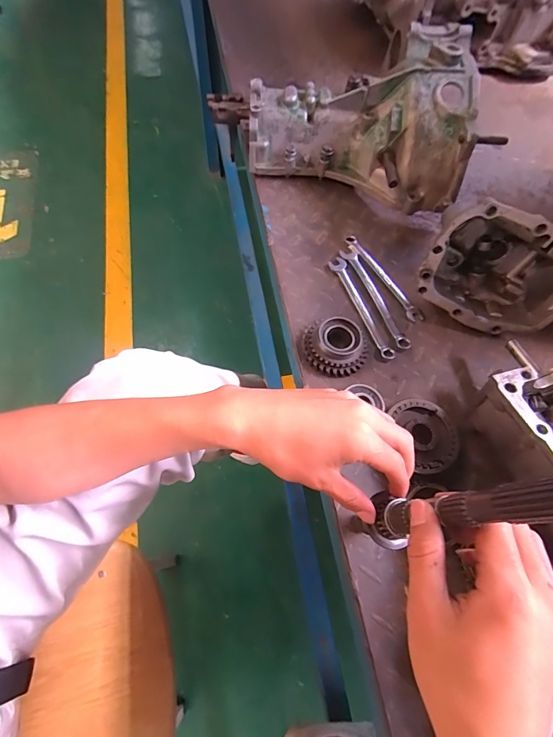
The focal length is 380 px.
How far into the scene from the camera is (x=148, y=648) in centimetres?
52.3

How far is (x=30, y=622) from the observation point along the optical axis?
404mm

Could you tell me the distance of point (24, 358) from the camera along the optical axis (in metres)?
1.20

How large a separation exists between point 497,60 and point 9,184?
1694 mm

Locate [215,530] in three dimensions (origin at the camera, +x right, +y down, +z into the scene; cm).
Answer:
(-15.0, 40.2, 94.0)

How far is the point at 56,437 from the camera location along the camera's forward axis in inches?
11.80

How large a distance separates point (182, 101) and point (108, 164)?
0.51 meters

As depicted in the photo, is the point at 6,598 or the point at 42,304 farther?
the point at 42,304

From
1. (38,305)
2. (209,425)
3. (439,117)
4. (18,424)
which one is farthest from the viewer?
(38,305)

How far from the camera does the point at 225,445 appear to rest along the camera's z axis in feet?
0.91

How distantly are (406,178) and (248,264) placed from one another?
58.2 centimetres

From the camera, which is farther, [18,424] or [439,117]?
[439,117]

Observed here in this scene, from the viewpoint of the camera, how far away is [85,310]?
49.38 inches

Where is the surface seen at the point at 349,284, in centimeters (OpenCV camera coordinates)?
(9.5, -10.9, 49.5)

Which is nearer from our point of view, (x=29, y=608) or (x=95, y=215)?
(x=29, y=608)

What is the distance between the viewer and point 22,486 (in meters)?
0.31

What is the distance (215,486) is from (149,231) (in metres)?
1.01

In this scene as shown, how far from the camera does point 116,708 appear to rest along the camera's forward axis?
492mm

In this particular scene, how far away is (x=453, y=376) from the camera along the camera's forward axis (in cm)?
45.1

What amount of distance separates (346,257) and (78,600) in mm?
604

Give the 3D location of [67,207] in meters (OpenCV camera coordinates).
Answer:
(-0.808, -0.625, 1.469)

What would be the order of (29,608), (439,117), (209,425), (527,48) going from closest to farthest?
(209,425), (29,608), (439,117), (527,48)

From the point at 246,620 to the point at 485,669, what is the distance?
85.1 cm
